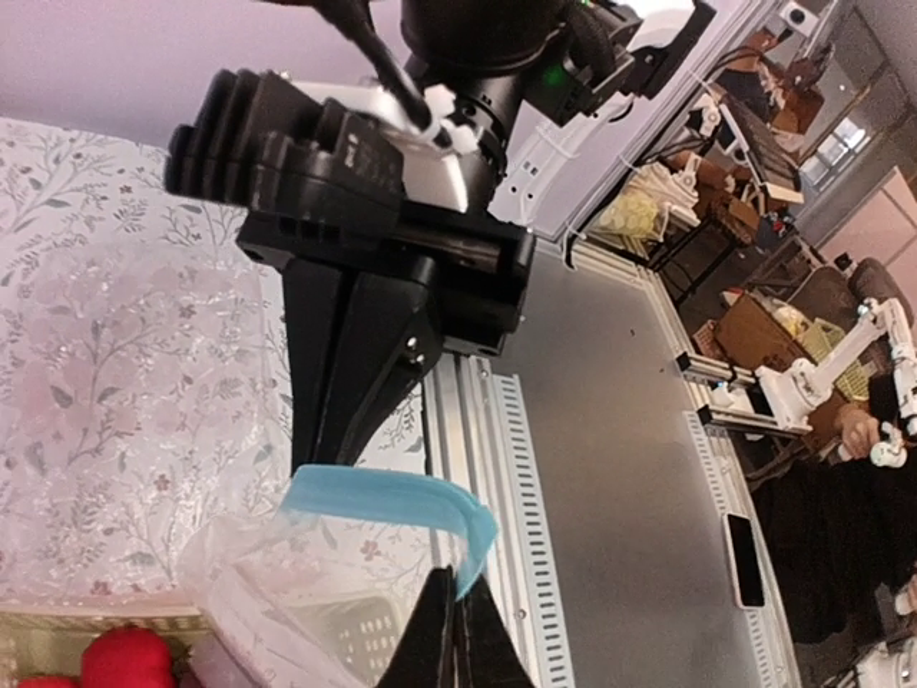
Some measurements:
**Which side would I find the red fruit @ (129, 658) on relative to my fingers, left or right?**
left

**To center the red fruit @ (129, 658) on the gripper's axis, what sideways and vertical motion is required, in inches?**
7.5 left, then 6.6 down

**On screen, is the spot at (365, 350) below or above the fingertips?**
above

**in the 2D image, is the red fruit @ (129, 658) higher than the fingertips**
no

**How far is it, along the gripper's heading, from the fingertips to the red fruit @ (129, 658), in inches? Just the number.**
1.4

